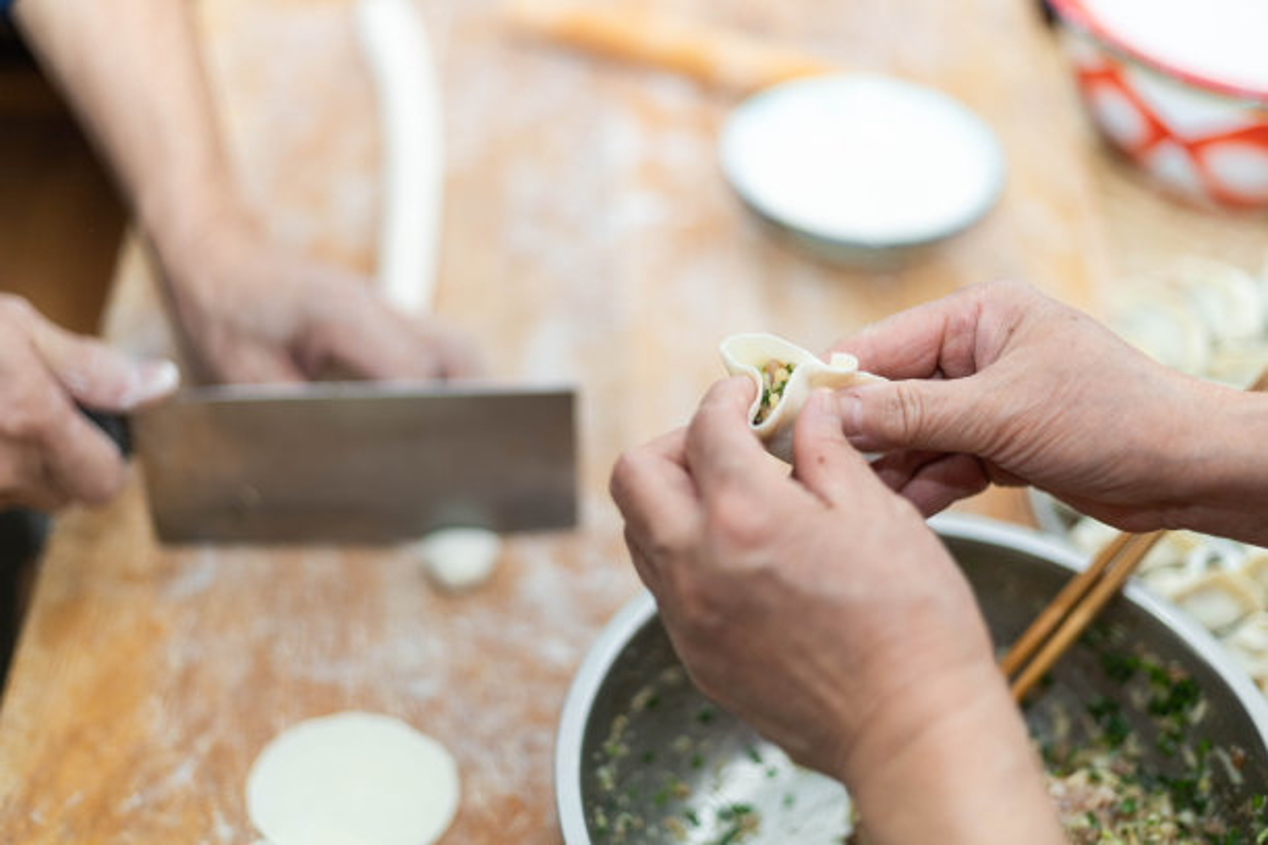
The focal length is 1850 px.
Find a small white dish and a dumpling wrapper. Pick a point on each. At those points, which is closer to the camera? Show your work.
Small white dish: at (860, 164), depth ≈ 112.5 cm
Dumpling wrapper: at (796, 384), depth ≈ 69.1 cm
Compare the depths: 69.1 < 112.5
Closer: dumpling wrapper
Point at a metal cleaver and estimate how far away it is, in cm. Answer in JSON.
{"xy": [355, 462], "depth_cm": 90.4}
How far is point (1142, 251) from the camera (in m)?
1.178
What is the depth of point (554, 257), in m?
1.111
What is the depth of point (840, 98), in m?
1.173
